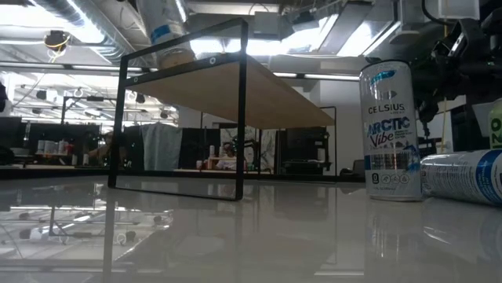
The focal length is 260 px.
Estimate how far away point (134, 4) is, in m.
0.417
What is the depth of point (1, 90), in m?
0.408
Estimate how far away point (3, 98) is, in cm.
40.7
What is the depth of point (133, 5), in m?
0.418
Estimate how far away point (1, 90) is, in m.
0.407
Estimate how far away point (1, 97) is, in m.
0.404
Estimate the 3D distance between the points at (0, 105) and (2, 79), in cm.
4.3
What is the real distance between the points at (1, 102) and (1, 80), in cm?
3.5
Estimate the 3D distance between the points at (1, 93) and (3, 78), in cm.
2.6
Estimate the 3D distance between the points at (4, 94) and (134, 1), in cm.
25.8
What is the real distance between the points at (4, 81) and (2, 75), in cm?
0.9
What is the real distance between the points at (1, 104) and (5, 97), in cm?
1.2
